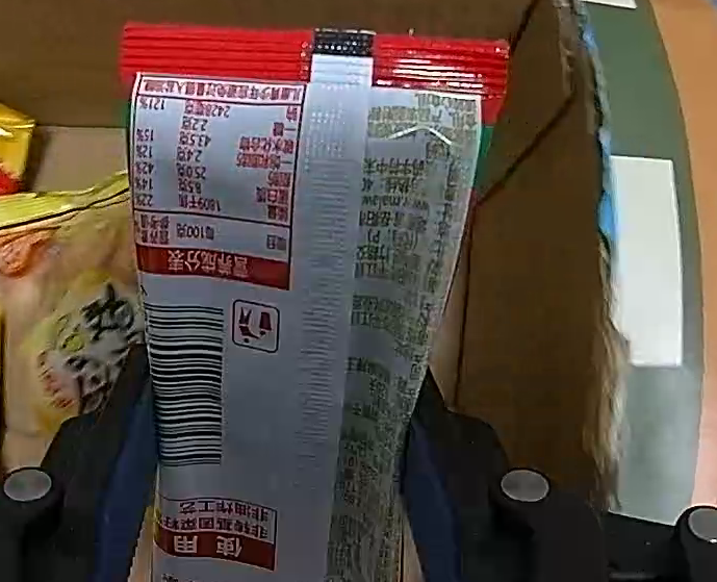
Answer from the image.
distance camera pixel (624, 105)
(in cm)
approximately 21.4 centimeters
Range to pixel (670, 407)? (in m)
approximately 0.199 meters
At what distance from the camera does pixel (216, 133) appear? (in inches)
approximately 3.4 inches
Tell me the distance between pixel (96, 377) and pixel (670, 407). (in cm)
approximately 18.3 centimeters
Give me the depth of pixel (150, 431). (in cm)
approximately 9.9 centimeters
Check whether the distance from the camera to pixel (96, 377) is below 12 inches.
yes
